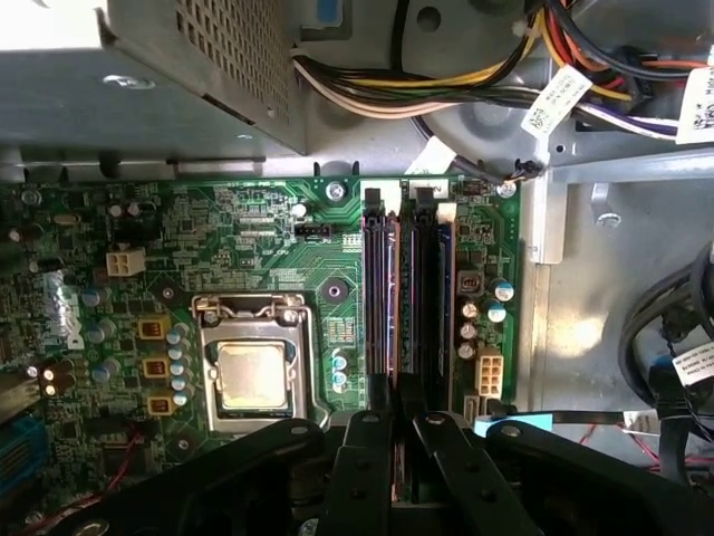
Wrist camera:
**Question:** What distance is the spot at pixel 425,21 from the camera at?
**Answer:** 183 mm

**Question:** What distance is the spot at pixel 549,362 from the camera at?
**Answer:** 217 mm

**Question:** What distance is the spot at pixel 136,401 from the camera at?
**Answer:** 207 mm

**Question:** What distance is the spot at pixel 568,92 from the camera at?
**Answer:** 153 mm

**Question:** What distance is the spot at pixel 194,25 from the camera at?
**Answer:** 68 mm

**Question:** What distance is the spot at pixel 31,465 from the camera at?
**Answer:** 205 mm

